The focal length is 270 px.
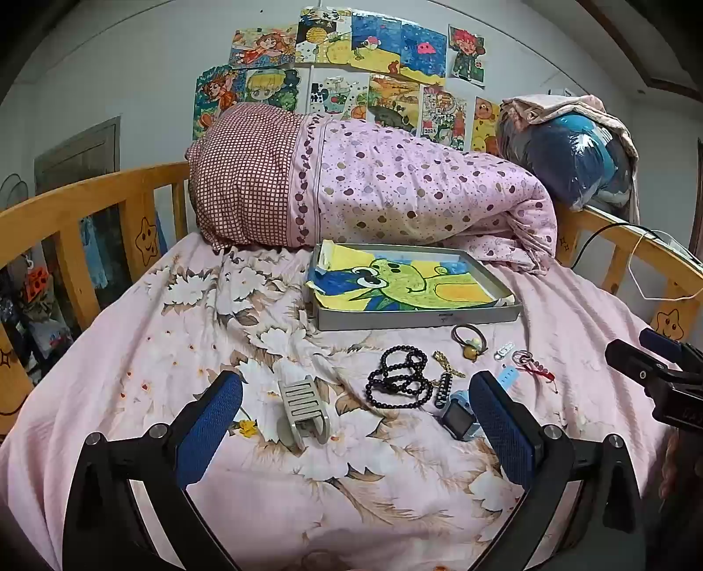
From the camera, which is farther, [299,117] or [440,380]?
[299,117]

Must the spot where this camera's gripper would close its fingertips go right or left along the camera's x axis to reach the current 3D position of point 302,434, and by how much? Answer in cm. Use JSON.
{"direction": "left", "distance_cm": 4.4}

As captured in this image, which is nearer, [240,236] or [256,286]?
[256,286]

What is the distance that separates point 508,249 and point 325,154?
501 millimetres

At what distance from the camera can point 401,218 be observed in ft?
1.756

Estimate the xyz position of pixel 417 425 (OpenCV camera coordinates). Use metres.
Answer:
(0.060, 0.121, 0.226)

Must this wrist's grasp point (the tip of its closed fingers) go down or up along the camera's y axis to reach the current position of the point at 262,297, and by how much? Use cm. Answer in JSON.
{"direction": "up", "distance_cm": 3.3}

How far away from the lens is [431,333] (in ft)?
1.211

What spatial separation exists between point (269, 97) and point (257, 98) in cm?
5.4

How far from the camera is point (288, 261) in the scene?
1.795ft

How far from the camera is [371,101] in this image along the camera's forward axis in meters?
1.009

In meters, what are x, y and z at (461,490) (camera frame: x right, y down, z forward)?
(0.088, 0.159, 0.165)

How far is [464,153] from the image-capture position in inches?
24.62

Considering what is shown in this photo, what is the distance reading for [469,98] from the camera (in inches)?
41.12

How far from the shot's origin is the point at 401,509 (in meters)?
0.154

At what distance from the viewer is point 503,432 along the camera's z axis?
0.233 feet

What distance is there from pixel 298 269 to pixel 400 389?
12.47 inches

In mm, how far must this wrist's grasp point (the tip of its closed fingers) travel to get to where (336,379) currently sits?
155

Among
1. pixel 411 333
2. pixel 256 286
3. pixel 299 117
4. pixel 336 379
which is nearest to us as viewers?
pixel 336 379

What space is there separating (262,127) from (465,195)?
1.629 feet

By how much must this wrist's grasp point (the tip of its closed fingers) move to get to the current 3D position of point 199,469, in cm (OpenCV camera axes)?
(-4.9, 2.1, -6.8)

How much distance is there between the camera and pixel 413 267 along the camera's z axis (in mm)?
560

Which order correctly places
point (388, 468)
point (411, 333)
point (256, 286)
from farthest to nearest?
point (256, 286) > point (411, 333) > point (388, 468)

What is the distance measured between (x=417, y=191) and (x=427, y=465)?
19.55 inches

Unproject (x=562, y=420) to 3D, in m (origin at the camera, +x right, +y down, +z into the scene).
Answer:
(0.245, 0.145, 0.220)

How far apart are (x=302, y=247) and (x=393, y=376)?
0.395 m

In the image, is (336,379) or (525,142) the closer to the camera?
(336,379)
